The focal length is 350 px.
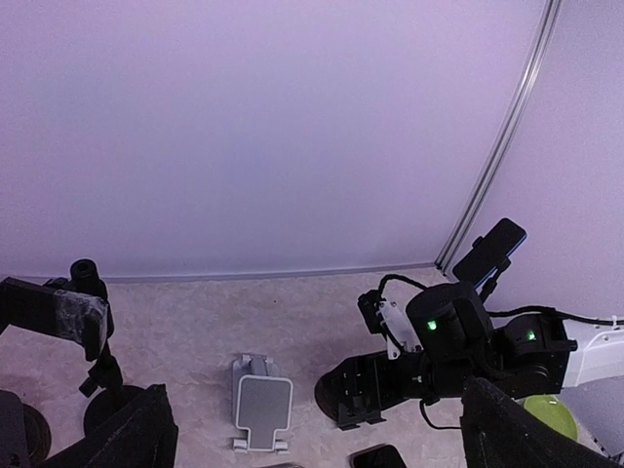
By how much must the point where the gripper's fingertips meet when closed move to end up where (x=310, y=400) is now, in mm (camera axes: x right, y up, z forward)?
(-5, -182, 353)

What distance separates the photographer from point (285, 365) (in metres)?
0.492

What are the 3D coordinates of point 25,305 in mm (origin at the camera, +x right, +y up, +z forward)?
(-159, -39, 142)

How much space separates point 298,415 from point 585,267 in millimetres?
674

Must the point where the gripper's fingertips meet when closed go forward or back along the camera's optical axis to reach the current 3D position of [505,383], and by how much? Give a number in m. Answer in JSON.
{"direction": "forward", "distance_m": 0.169}

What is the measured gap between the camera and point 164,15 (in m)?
0.363

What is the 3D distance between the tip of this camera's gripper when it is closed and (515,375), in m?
0.259

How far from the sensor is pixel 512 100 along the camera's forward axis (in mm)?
720

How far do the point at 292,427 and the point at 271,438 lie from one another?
1.80 inches

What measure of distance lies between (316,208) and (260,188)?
124mm

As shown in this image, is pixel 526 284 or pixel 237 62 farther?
pixel 526 284

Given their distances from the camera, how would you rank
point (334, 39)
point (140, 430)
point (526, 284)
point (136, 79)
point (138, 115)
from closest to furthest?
1. point (140, 430)
2. point (136, 79)
3. point (138, 115)
4. point (334, 39)
5. point (526, 284)

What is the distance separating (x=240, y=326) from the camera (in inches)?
20.96

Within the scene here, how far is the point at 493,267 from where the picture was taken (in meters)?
0.533

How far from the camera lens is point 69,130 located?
0.387 meters

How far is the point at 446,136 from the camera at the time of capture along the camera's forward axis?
0.695m

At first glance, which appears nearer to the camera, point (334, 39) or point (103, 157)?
point (103, 157)

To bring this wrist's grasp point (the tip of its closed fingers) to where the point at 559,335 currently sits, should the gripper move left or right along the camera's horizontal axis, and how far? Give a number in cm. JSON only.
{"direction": "right", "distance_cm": 23.6}

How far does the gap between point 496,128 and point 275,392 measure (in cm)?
77.2

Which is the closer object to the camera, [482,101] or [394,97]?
[394,97]

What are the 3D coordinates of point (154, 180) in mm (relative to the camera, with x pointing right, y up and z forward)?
(-245, 83, 491)

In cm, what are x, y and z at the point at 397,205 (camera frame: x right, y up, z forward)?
(18.7, 6.5, 74.7)

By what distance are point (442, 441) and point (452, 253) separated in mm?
596

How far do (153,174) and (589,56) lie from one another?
95.0 cm

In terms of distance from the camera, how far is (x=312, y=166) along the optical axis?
1.968ft

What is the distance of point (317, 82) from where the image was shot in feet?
1.689

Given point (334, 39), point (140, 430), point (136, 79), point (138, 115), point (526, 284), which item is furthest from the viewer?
point (526, 284)
